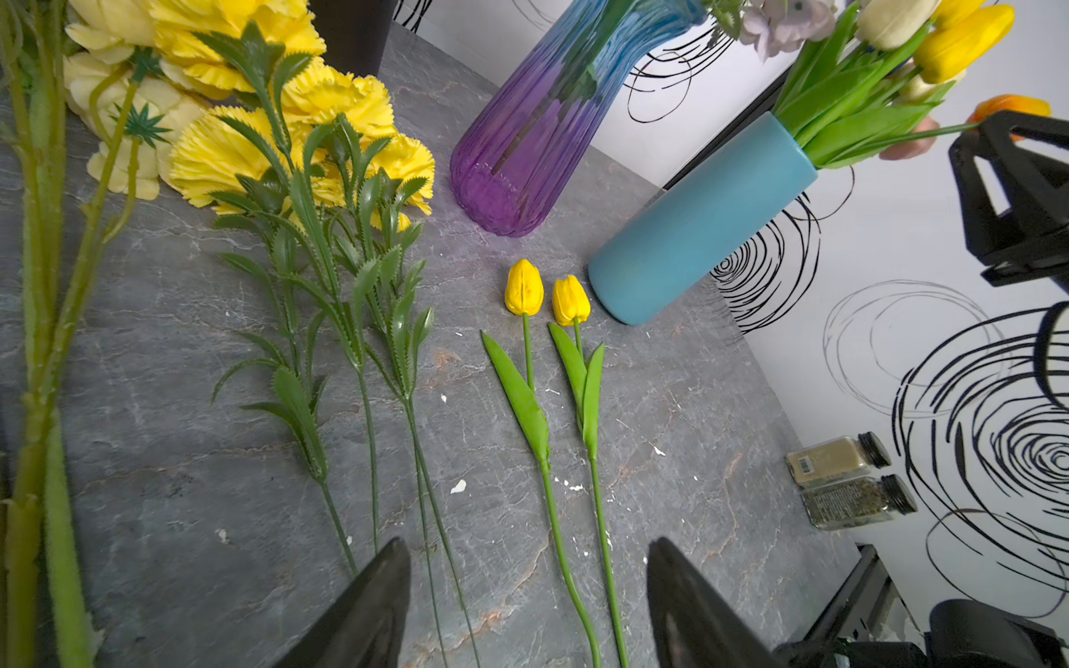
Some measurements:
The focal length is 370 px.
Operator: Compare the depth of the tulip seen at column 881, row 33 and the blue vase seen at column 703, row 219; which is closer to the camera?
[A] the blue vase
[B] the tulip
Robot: [B]
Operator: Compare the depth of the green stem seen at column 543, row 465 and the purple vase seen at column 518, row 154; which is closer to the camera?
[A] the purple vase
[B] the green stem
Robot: [B]
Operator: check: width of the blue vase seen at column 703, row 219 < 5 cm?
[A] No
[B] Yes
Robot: [A]
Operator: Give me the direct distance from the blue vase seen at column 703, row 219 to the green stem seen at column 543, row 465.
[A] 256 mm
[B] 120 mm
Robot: [A]
